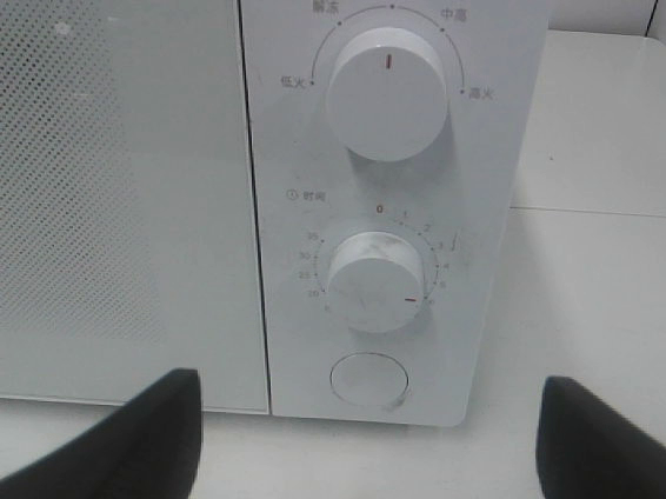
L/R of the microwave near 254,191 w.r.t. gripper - Left.
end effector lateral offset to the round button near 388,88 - Right 0.005 metres.
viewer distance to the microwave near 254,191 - 0.214 metres.
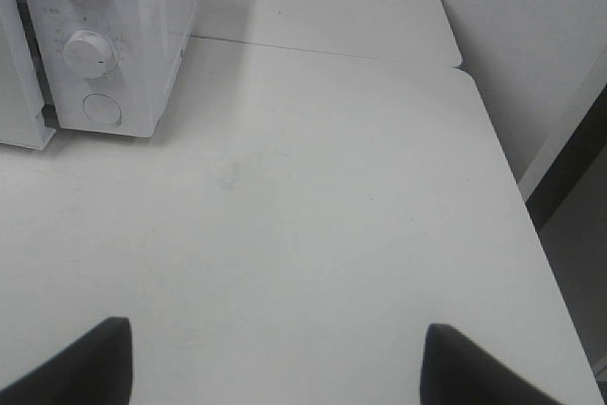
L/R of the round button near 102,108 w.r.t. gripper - Left.
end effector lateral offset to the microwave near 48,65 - Left 0.202 metres.
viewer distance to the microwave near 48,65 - 0.454 metres.
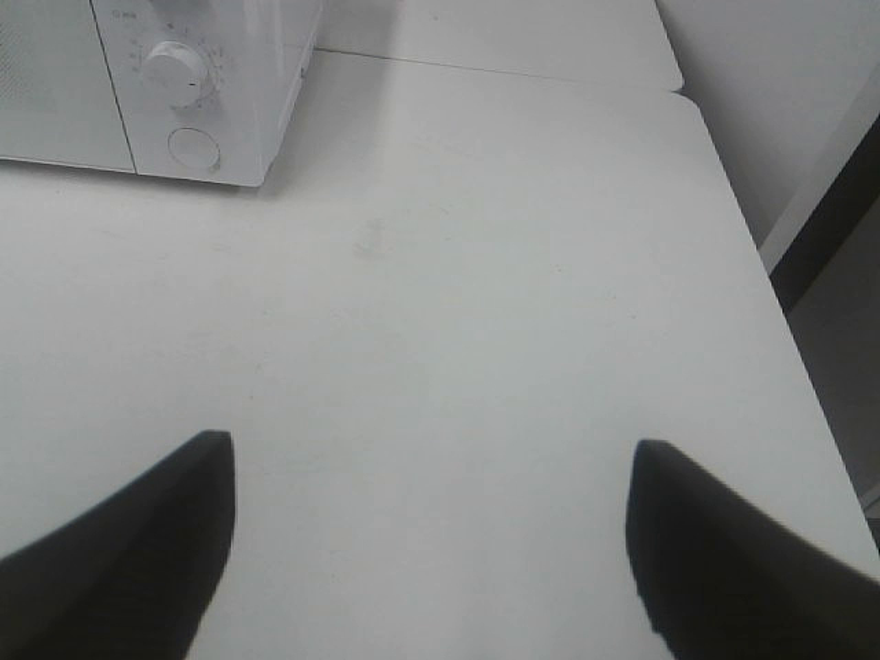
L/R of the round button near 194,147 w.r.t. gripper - Left.
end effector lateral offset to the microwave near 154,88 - Left 0.173 metres.
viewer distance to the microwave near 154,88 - 0.437 metres.
